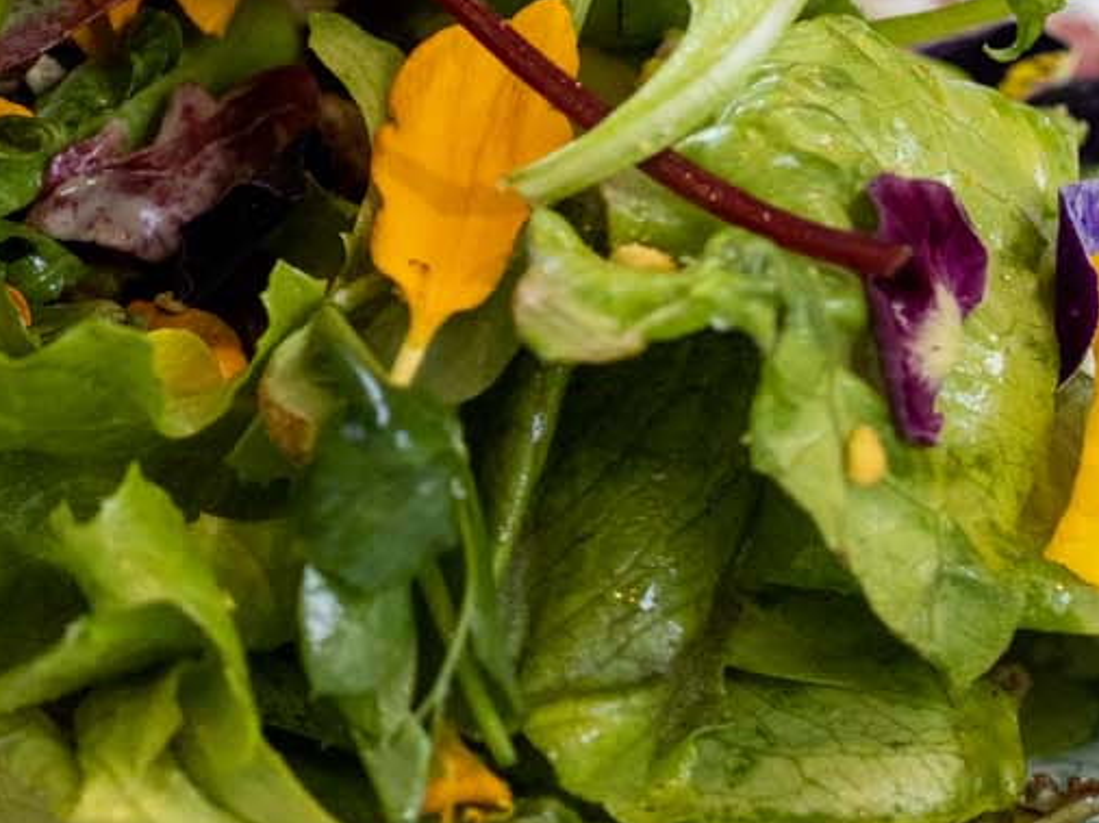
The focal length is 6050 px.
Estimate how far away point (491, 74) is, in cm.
37.1
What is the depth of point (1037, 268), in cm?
37.5
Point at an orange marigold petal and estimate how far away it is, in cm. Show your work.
Position in the image: (459, 168)
Edges: (411, 348), (528, 3)
Size in pixels = sqrt((528 - 411)^2 + (348 - 3)^2) = 364 px
Actual size ≈ 2.2 cm
Distance from the camera = focal length * actual size / size in pixels = 6050 * 2.2 / 364 = 36.6 cm
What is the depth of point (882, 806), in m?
0.360
